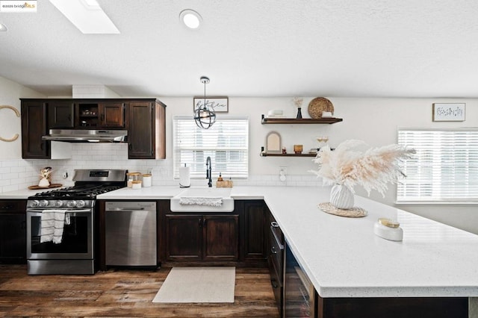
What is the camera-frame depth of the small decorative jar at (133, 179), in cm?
329.3
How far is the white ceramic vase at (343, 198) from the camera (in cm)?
174.8
